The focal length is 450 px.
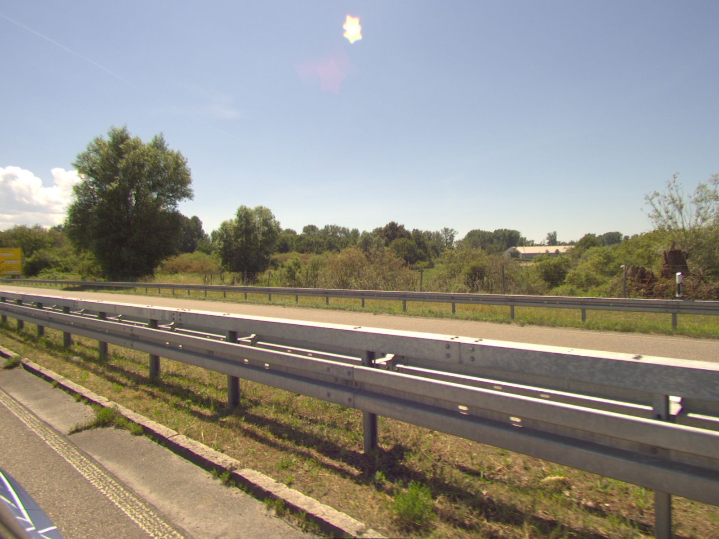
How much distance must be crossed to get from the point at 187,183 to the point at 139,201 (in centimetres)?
559

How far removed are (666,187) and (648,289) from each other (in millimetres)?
4497

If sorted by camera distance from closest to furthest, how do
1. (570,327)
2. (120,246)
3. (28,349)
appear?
(28,349) < (570,327) < (120,246)

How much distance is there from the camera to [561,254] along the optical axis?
2975cm

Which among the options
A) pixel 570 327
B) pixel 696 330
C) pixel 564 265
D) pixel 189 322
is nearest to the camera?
pixel 696 330

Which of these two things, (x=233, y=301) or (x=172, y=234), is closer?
(x=233, y=301)

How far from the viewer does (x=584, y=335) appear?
33.6 feet

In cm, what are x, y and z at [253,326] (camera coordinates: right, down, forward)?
(-302, 160, 1285)

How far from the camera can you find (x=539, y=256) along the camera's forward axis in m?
30.7

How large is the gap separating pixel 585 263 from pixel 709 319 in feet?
60.5

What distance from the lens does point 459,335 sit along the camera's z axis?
10513mm

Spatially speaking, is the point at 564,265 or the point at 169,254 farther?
the point at 169,254

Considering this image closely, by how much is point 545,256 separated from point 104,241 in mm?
38323

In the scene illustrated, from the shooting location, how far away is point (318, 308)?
18.1m

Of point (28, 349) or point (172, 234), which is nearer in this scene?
point (28, 349)

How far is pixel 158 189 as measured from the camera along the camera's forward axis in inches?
1689

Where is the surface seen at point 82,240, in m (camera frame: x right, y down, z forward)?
(-26.07, -2.71, 42.67)

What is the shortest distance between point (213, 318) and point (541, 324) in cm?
1066

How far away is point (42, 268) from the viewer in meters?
73.8

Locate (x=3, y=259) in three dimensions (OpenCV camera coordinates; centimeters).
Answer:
(-5522, -151, 7052)

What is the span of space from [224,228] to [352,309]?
1854 inches

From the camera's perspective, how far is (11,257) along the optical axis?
71.2 meters

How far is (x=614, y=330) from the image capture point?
1080 centimetres
